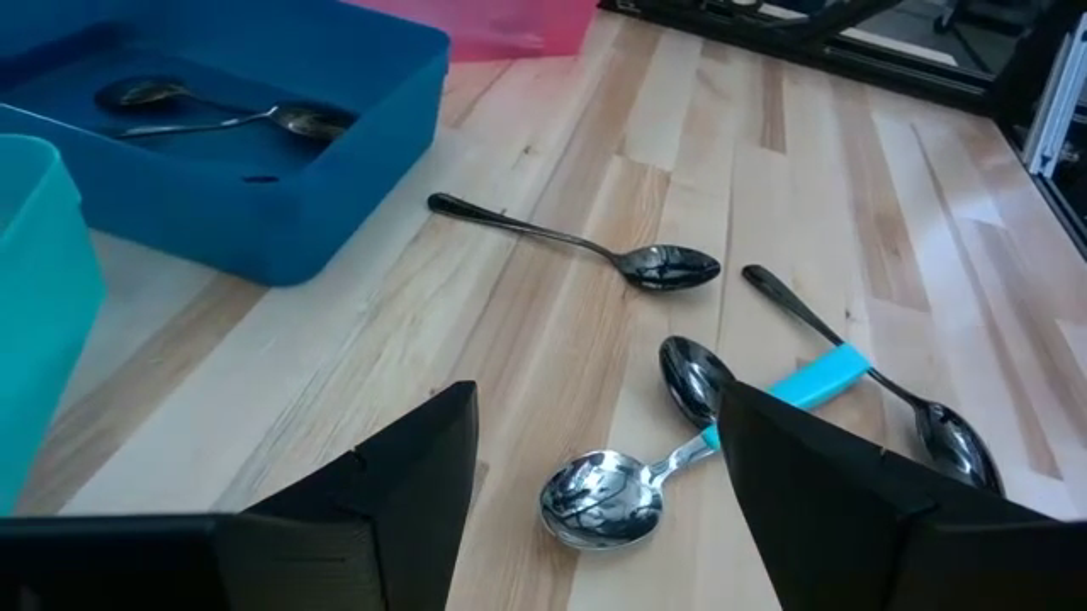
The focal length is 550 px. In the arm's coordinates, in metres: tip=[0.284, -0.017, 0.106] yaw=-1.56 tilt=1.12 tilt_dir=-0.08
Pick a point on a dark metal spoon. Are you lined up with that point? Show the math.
Dark metal spoon: at (658, 269)
Where the gripper would land if lowered vertically: (518, 591)
Offset right in the image ≈ 0.069 m
Offset up in the image ≈ 0.166 m
Image right, in the arm's axes = (cos(yaw), sin(yaw)) = (cos(-1.56), sin(-1.56)) = (0.011, -1.000)
Image up, in the arm's axes = (-sin(yaw), cos(yaw)) = (1.000, 0.011)
Move = offset right * image right + offset up * image up = 0.069 * (0.011, -1.000) + 0.166 * (1.000, 0.011) = (0.167, -0.067) m
Goal = tip + move = (0.284, -0.017) + (0.167, -0.067) = (0.451, -0.084) m
Length of the move = sqrt(0.167^2 + (-0.067)^2) = 0.180 m
Lined up (within 0.02 m)? 0.180 >= 0.02, so no
